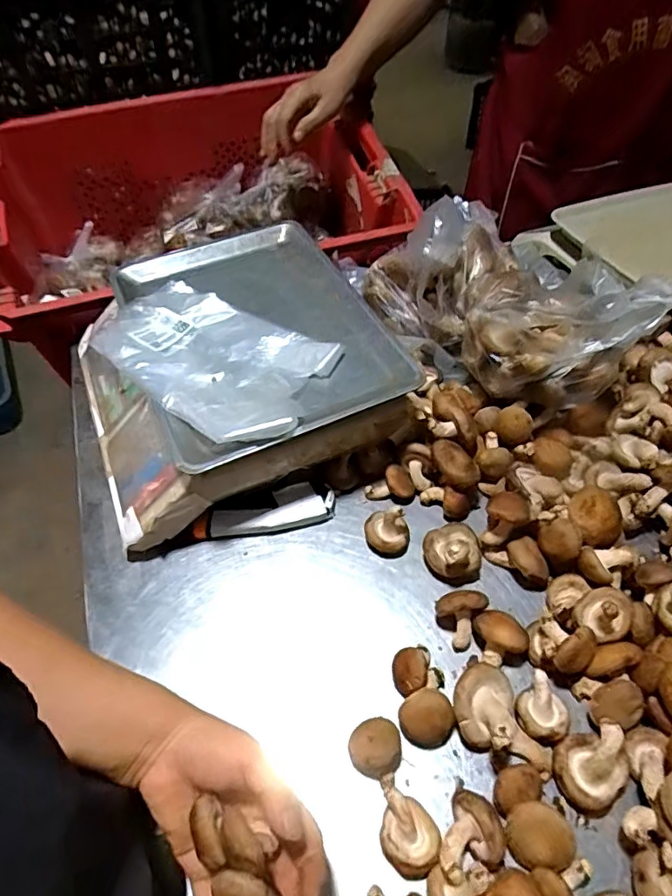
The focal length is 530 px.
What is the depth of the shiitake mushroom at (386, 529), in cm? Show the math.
Edge pixels: (392, 507), (392, 558)
Actual size ≈ 4.9 cm
Apparent size = 558 - 507 = 51 px
Depth = focal length * actual size / apparent size = 530 * 4.9 / 51 = 50.9 cm
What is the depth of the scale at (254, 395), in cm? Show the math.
Edge pixels: (115, 512), (420, 367)
Actual size ≈ 37.9 cm
Apparent size = sqrt((420 - 115)^2 + (512 - 367)^2) = 338 px
Depth = focal length * actual size / apparent size = 530 * 37.9 / 338 = 59.4 cm
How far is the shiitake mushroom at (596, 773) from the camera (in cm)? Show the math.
Edge pixels: (601, 723), (601, 814)
Actual size ≈ 6.6 cm
Apparent size = 814 - 723 = 91 px
Depth = focal length * actual size / apparent size = 530 * 6.6 / 91 = 38.4 cm
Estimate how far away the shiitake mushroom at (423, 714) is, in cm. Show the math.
Edge pixels: (426, 686), (426, 749)
Actual size ≈ 4.9 cm
Apparent size = 749 - 686 = 63 px
Depth = focal length * actual size / apparent size = 530 * 4.9 / 63 = 41.2 cm
